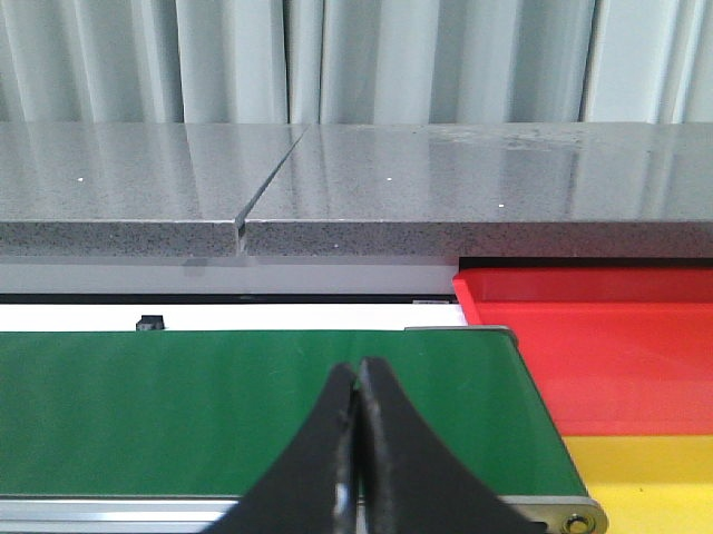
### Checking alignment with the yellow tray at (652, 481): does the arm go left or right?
Right

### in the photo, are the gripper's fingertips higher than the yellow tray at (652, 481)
Yes

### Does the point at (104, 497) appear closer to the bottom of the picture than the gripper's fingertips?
Yes

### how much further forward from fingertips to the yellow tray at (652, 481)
About 176 millimeters

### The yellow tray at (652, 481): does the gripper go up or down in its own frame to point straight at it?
Down

